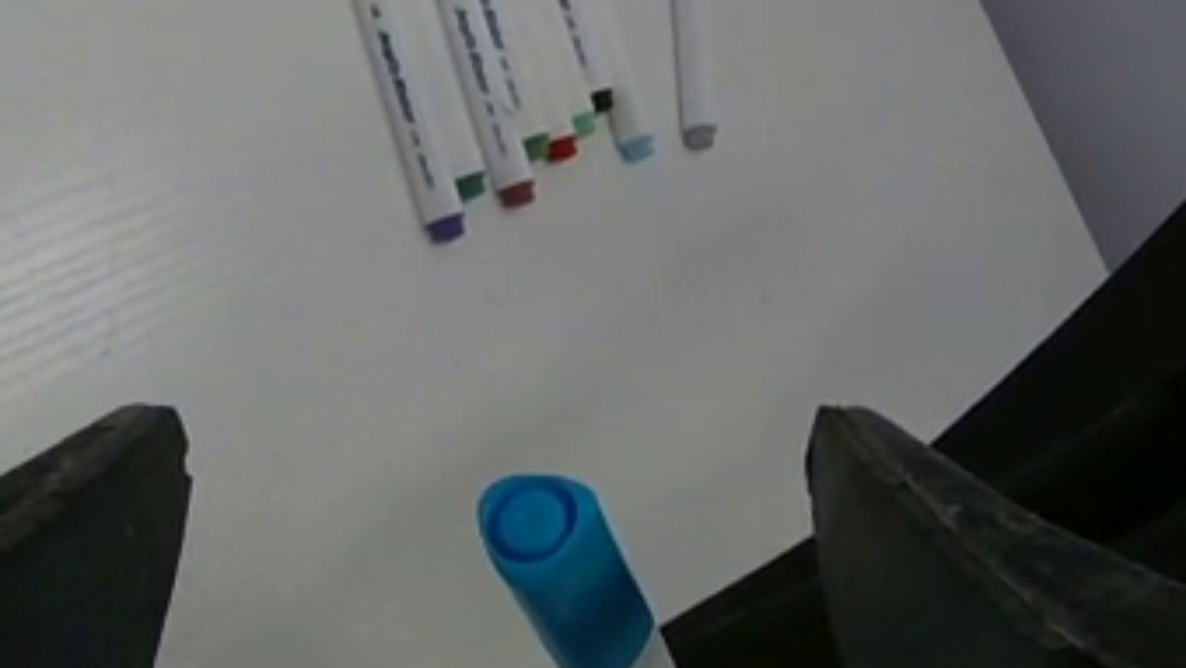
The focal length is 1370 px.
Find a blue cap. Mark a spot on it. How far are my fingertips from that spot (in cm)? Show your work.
Where the fingertips would meet: at (495, 427), depth: about 14.9 cm
Blue cap: at (544, 522), depth: about 13.8 cm
Ahead = object depth - fingertip depth = 13.8 - 14.9 = -1.1 cm
Right of the fingertips: about 0.5 cm
Down from the fingertips: about 0.8 cm
Total distance = sqrt(ahead^2 + right^2 + down^2) = sqrt((-1.1)^2 + 0.5^2 + 0.8^2) = 1.4 cm
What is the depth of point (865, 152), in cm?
63.3
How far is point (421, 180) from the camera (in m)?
0.447
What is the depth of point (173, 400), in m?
0.373
